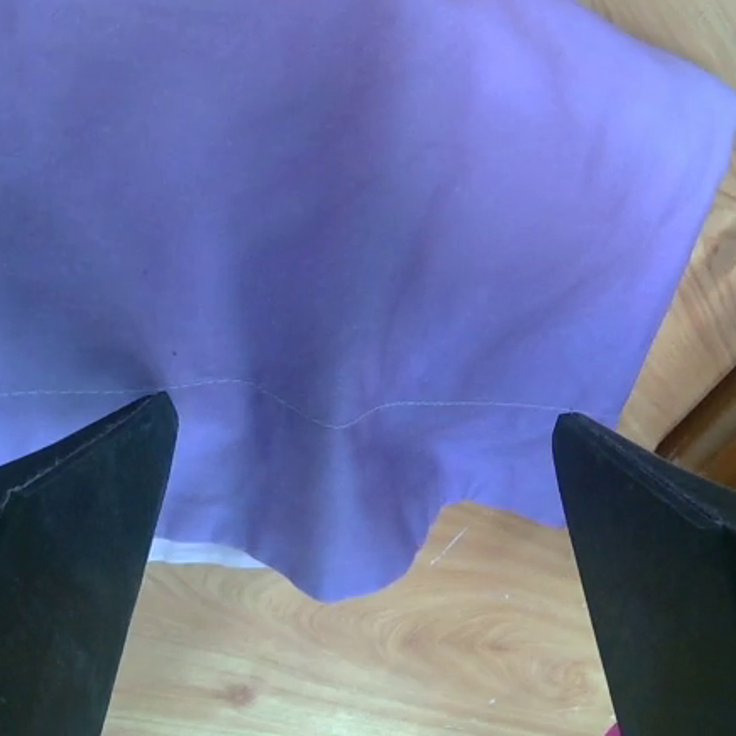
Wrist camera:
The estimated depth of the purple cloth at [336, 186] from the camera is 15 cm.
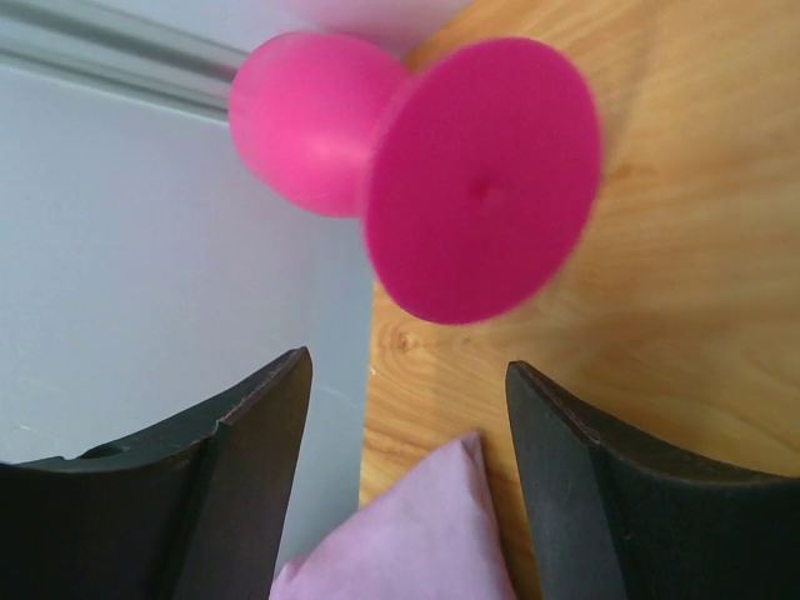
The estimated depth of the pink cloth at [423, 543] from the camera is 17 cm.
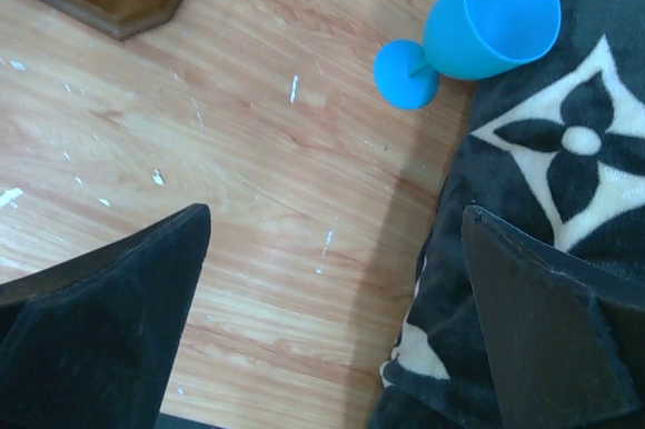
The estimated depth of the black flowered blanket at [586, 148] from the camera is 27 cm.
